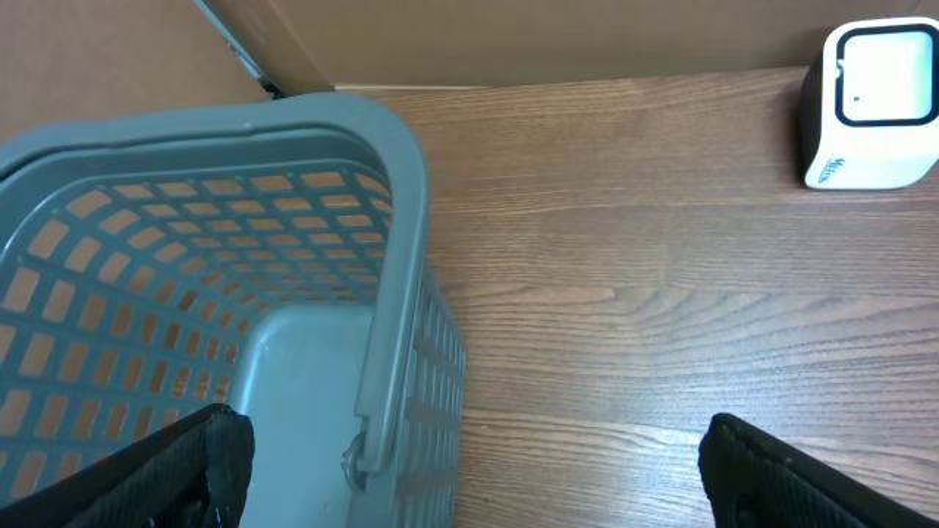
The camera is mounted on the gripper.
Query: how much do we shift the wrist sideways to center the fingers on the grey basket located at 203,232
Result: Left by 0.202 meters
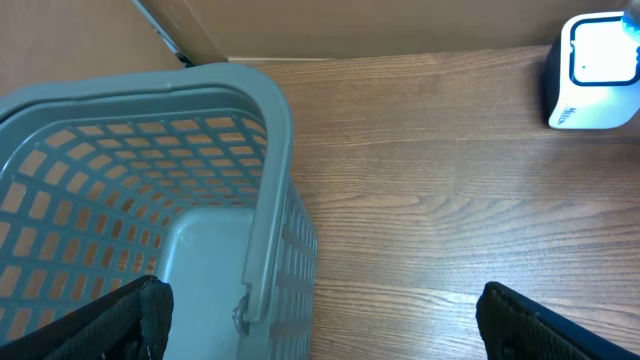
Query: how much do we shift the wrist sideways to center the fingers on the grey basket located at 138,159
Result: Left by 0.204 meters
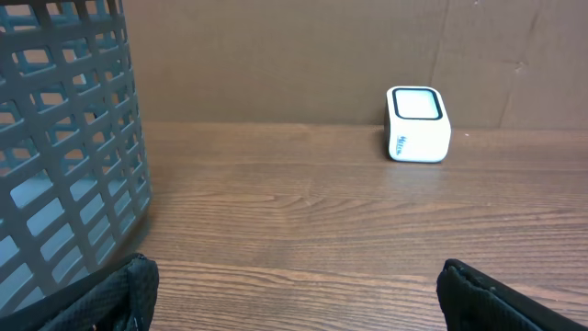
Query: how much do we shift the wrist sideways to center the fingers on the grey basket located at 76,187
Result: Left by 0.174 meters
